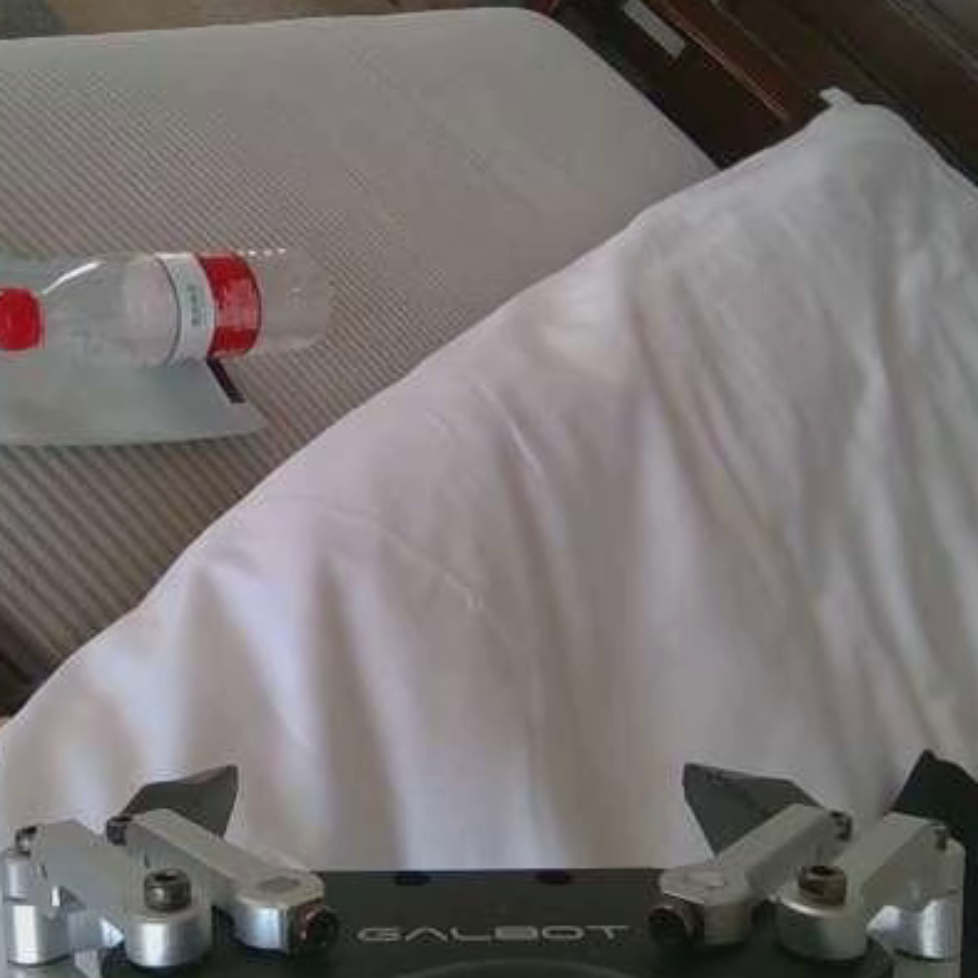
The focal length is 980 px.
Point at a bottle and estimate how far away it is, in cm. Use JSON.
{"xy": [148, 309], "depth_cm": 54.8}
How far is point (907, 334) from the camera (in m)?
0.841
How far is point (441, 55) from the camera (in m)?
1.141
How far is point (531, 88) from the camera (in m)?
1.231
